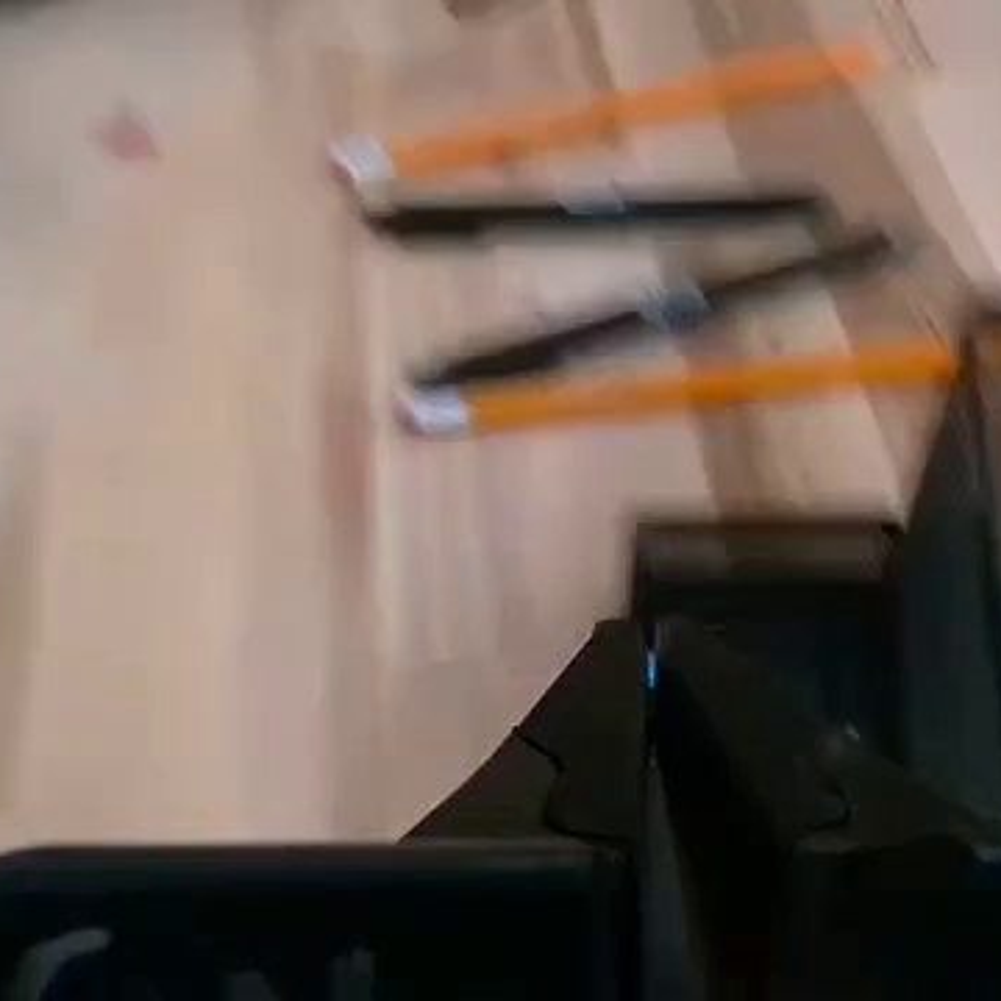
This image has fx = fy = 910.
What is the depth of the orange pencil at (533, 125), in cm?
30.1
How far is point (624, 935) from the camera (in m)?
0.035
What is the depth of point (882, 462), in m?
0.222
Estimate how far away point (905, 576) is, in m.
0.206
